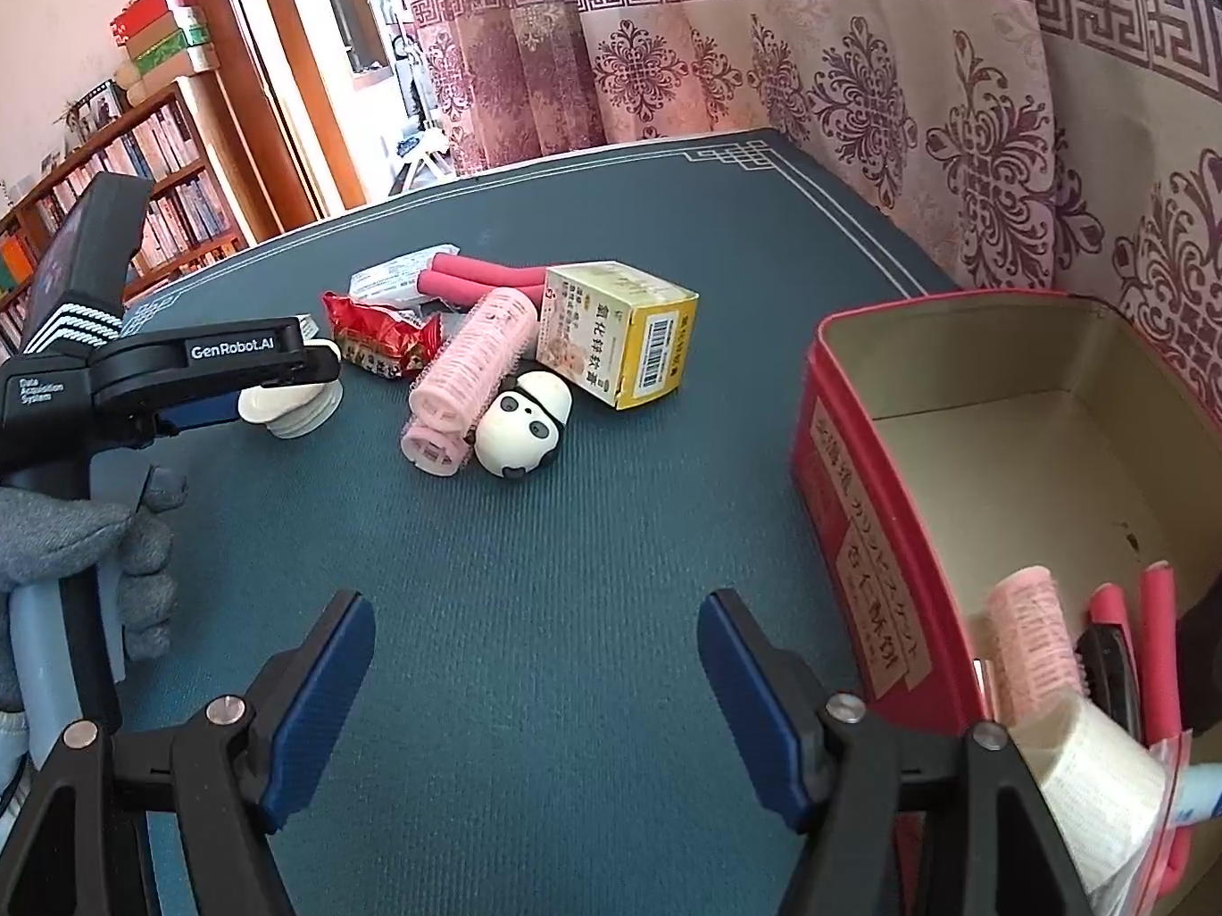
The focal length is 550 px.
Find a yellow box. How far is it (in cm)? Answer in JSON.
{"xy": [617, 330], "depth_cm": 20.1}
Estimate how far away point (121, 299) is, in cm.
15.1
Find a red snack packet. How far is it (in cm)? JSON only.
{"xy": [389, 343], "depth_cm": 27.8}
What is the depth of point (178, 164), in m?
1.193
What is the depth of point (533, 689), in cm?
16.1
